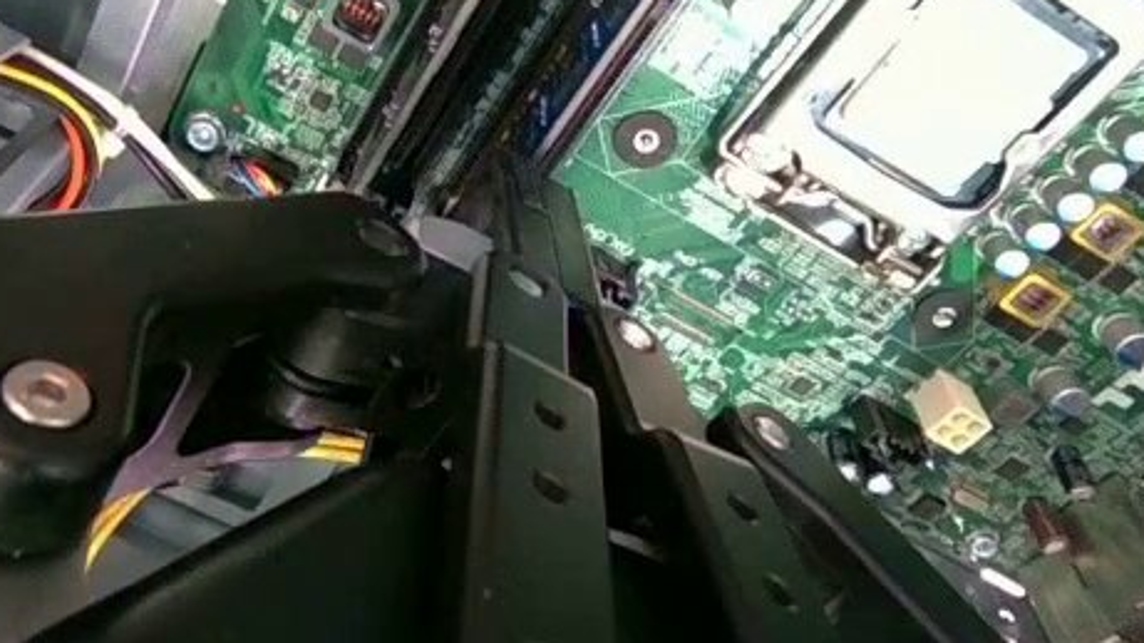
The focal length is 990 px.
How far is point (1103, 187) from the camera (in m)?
0.18
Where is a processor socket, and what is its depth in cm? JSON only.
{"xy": [971, 28], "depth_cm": 16.4}
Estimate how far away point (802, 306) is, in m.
0.20
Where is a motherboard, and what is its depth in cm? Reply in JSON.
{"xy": [904, 177], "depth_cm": 18.2}
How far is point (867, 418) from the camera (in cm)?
21.4
